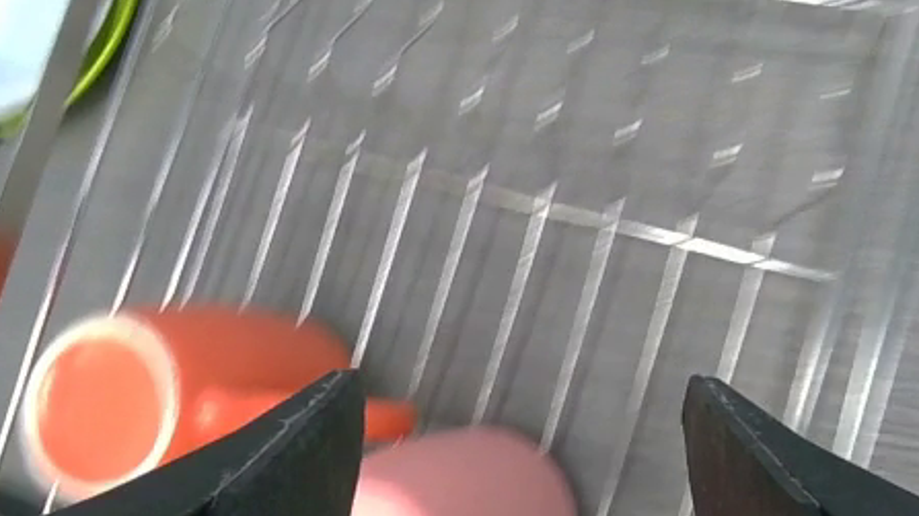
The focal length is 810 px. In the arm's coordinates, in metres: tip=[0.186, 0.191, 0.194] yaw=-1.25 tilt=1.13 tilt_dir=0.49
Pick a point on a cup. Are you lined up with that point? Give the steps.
Cup: at (132, 389)
Where the gripper would land if it went straight down: (680, 448)
Offset right in the image ≈ -0.147 m
Offset up in the image ≈ 0.012 m
Image right, in the arm's axes = (cos(yaw), sin(yaw)) = (cos(-1.25), sin(-1.25)) = (0.315, -0.949)
Image up, in the arm's axes = (-sin(yaw), cos(yaw)) = (0.949, 0.315)
Move = offset right × image right + offset up × image up = -0.147 × (0.315, -0.949) + 0.012 × (0.949, 0.315) = (-0.035, 0.143) m
New position = tip + move = (0.186, 0.191) + (-0.035, 0.143) = (0.151, 0.334) m
Length of the move = √((-0.035)² + 0.143²) = 0.147 m
Lined up (within 0.02 m)? 0.147 ≥ 0.02, so no
